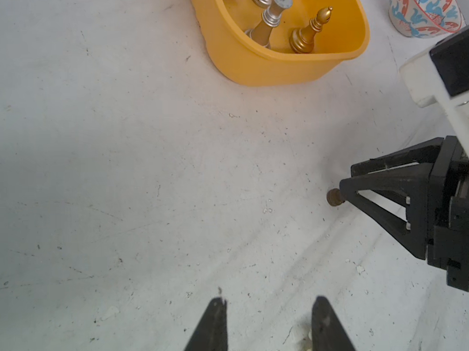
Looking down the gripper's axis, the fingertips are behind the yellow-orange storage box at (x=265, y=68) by 18.2 cm.
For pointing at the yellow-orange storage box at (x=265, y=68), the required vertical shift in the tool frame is up.
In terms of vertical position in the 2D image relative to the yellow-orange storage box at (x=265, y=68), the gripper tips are further down.
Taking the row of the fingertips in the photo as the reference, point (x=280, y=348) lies below it.
